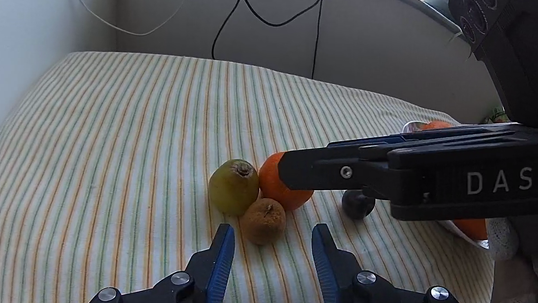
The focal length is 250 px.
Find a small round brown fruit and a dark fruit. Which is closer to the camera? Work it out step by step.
Small round brown fruit: pixel (263, 219), depth ≈ 13.2 cm
Dark fruit: pixel (356, 205), depth ≈ 16.7 cm
Compare the depths: 13.2 < 16.7
Closer: small round brown fruit
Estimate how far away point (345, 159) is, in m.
0.099
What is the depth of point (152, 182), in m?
0.149
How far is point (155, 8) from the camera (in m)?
0.355
